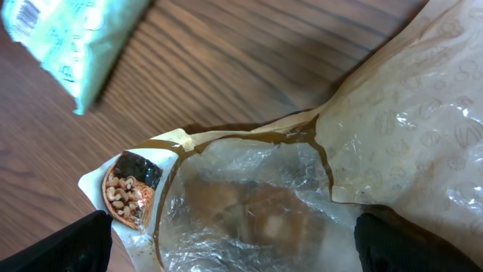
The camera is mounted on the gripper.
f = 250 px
offset from gripper axis to the teal packet at x=72, y=32 (inches; count right and down as positive): -3.4, -2.6
remaining stroke from the gripper tips to the teal packet at x=72, y=32 (inches): 2.6
